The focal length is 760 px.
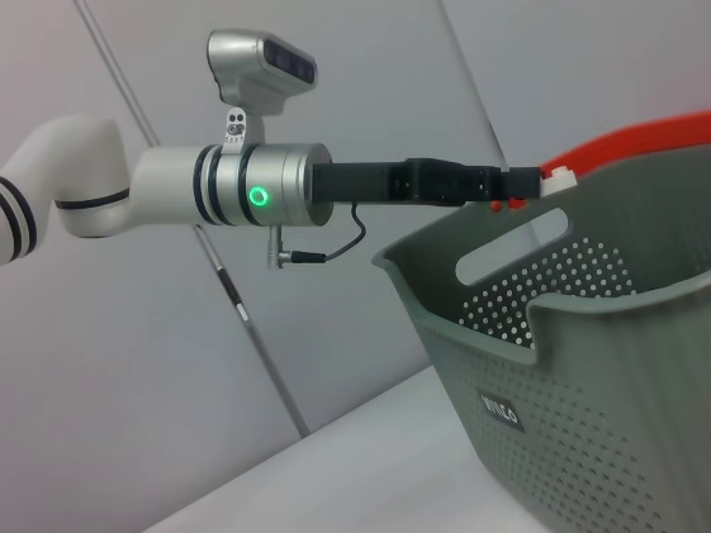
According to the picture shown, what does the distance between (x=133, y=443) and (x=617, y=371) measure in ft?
2.134

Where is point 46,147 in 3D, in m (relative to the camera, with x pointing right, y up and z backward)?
(-0.209, 0.081, -0.529)

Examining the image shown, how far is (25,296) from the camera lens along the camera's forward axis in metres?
0.805

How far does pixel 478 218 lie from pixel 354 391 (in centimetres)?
33.9

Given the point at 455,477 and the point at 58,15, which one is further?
the point at 58,15

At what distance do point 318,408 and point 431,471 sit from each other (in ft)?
0.827

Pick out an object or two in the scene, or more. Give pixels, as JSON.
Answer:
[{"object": "white block", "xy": [558, 176]}]

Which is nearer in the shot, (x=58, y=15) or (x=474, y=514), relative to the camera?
(x=474, y=514)

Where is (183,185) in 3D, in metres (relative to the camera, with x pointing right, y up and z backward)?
(-0.119, 0.056, -0.534)

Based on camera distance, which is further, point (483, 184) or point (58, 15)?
point (58, 15)

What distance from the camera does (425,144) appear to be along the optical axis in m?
0.901

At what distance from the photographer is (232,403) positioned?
0.873m

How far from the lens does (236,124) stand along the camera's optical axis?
540 mm

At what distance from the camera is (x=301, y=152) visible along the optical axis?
1.682 ft

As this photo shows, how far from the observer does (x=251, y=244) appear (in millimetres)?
859

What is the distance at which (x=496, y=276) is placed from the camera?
2.148 ft

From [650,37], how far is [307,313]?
459 millimetres

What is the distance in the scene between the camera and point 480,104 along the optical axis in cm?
91.4
